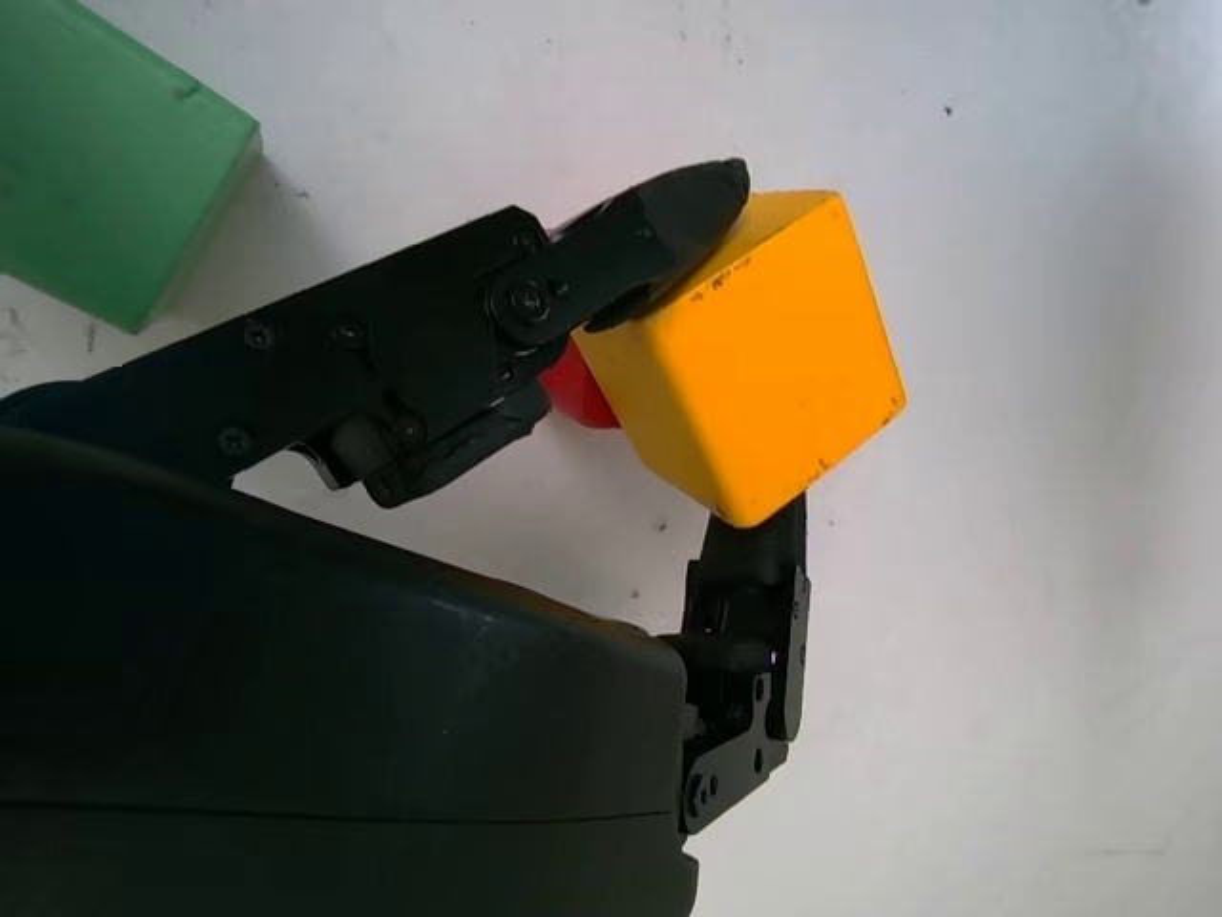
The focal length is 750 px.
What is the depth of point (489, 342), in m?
0.089
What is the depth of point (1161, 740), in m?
0.453
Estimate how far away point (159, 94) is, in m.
0.131
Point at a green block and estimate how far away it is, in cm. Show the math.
Location: (105, 161)
Endpoints: (14, 277), (147, 47)
Apparent size = sqrt((147 - 14)**2 + (277 - 47)**2) = 266 px
Actual size ~ 4.7 cm
Distance = focal length * actual size / apparent size = 750 * 4.7 / 266 = 13.3 cm
